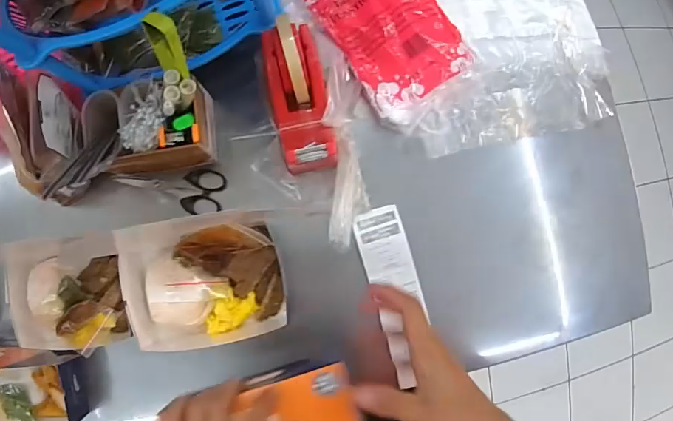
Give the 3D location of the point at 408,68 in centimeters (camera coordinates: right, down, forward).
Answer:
(8.5, -16.4, 50.1)

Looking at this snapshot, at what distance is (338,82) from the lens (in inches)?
19.46

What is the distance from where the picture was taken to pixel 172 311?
18.77 inches

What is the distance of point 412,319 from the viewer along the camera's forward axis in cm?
37.0

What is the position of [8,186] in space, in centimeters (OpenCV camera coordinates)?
(-49.4, -5.0, 55.8)

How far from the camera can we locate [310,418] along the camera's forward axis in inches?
13.52

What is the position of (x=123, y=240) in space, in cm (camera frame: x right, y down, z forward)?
(-24.2, 3.1, 47.6)

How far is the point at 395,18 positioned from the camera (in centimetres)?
49.8

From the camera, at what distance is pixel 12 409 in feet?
1.55

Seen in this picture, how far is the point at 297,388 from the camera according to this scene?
1.151 ft

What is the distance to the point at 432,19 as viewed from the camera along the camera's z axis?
1.617ft

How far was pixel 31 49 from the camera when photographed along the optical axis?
13.10 inches
